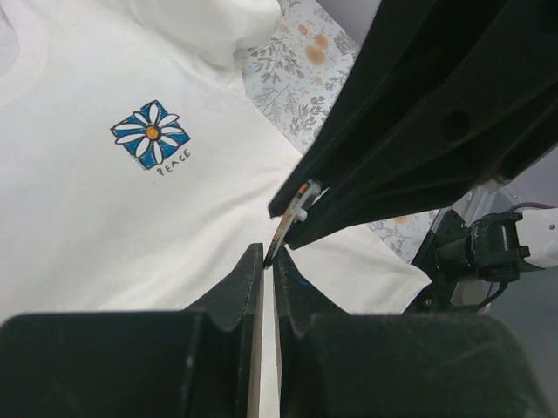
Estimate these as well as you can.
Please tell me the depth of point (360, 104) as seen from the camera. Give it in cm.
Approximately 11.8 cm
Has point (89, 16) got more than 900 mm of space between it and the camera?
No
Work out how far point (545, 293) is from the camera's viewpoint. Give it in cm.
Approximately 64.4 cm
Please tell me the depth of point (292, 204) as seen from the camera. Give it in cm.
Approximately 13.4 cm
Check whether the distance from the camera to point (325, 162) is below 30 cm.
Yes
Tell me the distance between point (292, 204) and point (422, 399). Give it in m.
Approximately 0.107 m
